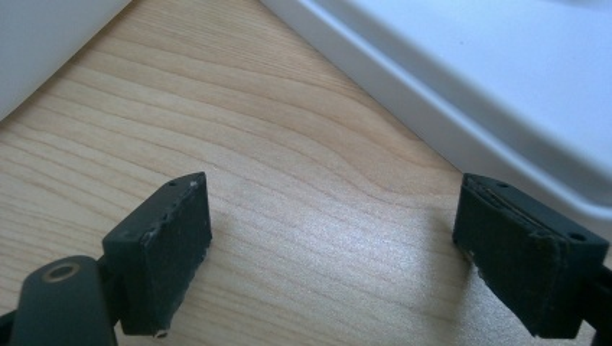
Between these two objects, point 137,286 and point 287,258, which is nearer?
point 137,286

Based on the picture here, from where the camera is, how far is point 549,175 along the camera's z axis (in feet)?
0.313

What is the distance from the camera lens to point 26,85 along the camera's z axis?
0.123 m

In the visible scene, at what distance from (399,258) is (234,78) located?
0.328 feet

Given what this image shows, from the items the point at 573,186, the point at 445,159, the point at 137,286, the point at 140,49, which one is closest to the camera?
the point at 137,286

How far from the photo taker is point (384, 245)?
105mm

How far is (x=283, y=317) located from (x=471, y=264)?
0.207ft

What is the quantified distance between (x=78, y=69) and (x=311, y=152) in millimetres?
113

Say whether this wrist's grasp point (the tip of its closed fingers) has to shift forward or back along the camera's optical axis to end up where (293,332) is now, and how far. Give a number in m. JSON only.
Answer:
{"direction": "back", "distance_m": 0.019}

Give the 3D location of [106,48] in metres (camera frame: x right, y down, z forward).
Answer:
(-0.094, -0.059, 0.147)

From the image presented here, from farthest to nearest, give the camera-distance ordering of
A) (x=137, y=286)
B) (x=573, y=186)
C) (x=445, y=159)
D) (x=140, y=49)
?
(x=140, y=49), (x=445, y=159), (x=573, y=186), (x=137, y=286)

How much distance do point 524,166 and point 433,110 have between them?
34 mm

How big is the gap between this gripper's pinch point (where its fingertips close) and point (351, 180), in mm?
10

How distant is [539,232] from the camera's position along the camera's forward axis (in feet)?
0.205

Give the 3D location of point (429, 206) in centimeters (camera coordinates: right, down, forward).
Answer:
(4.4, 1.2, 11.2)

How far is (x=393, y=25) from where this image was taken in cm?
11.4

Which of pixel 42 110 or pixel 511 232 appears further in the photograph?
pixel 42 110

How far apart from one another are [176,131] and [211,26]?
6.3 centimetres

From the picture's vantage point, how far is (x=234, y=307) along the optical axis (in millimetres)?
96

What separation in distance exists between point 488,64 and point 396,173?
48 millimetres

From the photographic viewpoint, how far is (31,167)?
117mm

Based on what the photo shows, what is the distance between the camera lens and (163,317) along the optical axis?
2.58 inches

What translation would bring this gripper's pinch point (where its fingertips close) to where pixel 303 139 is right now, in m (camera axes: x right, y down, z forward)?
(-0.009, -0.020, 0.012)

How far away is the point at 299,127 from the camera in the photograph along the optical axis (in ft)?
0.415

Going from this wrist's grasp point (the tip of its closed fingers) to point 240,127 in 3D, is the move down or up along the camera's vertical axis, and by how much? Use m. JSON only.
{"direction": "up", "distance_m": 0.025}

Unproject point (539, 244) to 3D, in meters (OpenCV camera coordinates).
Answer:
(0.046, 0.014, 0.062)
